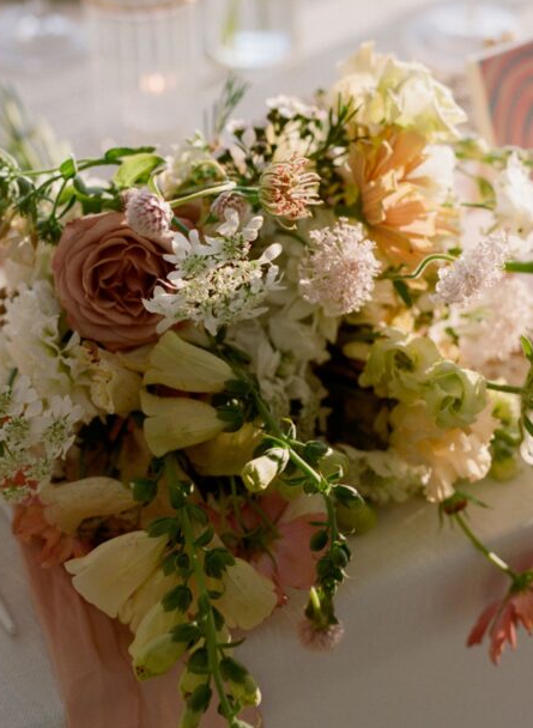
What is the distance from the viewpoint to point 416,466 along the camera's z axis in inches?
33.0

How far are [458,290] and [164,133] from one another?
0.57 m

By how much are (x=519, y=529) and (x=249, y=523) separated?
18 centimetres

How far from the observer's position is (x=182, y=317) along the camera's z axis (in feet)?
2.35

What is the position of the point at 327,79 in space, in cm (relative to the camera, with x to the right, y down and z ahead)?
(6, -26, 129)

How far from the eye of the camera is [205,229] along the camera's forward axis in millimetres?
770

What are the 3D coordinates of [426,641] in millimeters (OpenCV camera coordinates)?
(99, 170, 897)

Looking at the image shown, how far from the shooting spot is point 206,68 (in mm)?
1345

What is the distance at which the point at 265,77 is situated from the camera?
1306 mm

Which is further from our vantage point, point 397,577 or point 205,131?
point 205,131

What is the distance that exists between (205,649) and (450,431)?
197 mm

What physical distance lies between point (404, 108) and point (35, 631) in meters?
0.37

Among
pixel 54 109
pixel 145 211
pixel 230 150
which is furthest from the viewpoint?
pixel 54 109

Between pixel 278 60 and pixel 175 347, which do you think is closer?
pixel 175 347

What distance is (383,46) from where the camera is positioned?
1.35 meters

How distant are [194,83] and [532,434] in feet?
1.98

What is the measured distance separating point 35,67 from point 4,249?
0.55 m

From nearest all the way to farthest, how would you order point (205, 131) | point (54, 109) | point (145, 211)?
point (145, 211)
point (205, 131)
point (54, 109)

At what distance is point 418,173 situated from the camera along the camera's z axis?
32.0 inches

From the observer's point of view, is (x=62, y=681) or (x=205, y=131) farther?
(x=205, y=131)

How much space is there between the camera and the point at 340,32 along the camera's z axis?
1371mm

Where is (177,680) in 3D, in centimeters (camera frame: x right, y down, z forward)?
(-5, 17, 80)

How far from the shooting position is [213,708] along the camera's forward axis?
2.56 feet
